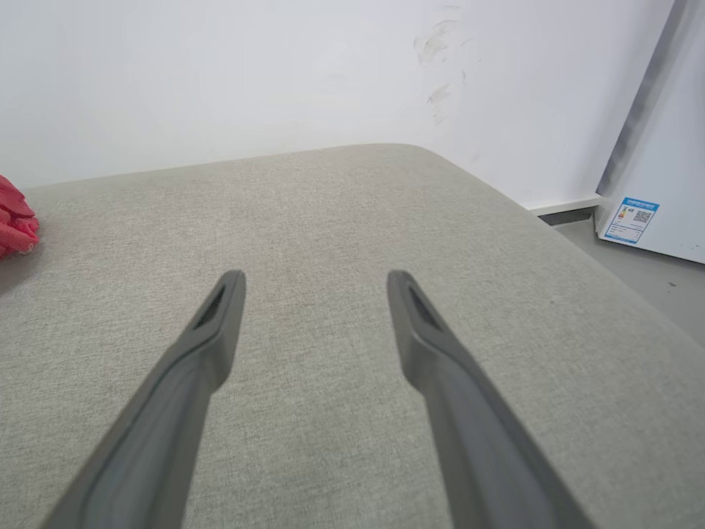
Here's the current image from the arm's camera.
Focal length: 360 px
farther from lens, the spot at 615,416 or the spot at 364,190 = spot at 364,190
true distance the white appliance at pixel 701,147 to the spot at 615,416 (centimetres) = 84.1
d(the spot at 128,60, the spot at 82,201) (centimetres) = 28.7
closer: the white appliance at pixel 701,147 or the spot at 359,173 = spot at 359,173
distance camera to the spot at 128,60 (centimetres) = 50.5
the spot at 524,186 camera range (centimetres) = 89.6
